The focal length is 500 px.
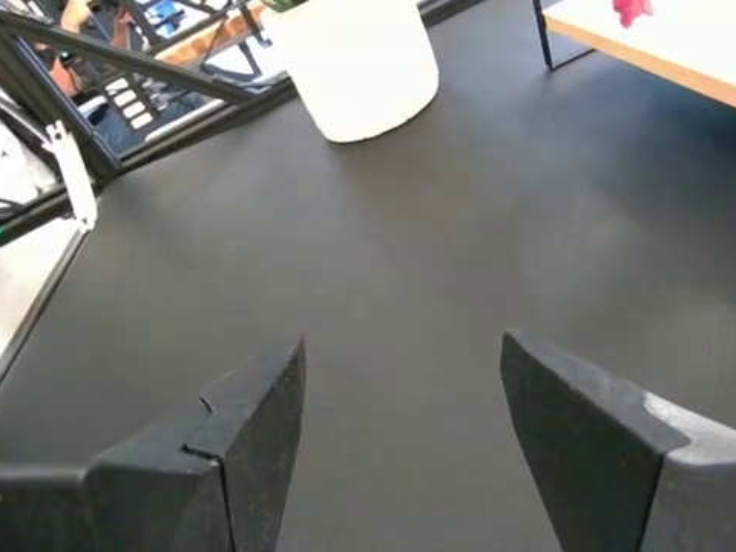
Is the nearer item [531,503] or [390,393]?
[531,503]

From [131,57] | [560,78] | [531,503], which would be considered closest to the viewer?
[531,503]

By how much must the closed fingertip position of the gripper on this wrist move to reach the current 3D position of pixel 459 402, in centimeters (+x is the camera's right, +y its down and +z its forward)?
(2.9, 3.6, 10.8)

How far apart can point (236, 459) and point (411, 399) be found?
170 millimetres

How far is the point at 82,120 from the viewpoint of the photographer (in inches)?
25.47

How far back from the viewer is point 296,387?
0.096m

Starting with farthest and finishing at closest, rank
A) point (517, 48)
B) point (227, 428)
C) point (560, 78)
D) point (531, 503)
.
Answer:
point (517, 48) → point (560, 78) → point (531, 503) → point (227, 428)

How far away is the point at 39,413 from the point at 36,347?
0.100 m

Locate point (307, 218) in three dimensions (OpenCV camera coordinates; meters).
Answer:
(-0.048, -0.045, 0.396)

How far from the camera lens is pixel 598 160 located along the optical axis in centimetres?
30.0

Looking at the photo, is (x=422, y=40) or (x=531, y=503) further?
(x=422, y=40)

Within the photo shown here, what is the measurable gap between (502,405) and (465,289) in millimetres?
76

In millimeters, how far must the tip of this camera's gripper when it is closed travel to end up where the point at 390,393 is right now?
132

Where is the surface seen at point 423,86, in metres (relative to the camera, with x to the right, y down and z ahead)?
(0.050, -0.169, 0.447)

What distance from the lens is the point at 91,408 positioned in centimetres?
32.7

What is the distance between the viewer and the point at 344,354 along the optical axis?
0.878 feet

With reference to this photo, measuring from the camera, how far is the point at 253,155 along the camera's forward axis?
0.553 meters

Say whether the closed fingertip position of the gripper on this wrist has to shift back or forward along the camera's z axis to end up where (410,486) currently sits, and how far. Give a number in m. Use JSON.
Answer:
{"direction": "forward", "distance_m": 0.089}

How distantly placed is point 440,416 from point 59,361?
1.070ft

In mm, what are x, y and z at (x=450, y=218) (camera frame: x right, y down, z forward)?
(52, -36, 318)

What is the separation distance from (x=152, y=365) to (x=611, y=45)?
0.354 m

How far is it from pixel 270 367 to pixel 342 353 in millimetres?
184

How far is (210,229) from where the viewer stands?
45.5 centimetres

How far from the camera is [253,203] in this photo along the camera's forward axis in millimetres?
459

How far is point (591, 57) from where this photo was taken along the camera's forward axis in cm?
40.7

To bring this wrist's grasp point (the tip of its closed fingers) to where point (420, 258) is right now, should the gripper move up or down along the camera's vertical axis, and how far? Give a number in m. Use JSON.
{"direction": "up", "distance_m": 0.029}

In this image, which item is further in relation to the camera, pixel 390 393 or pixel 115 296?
pixel 115 296
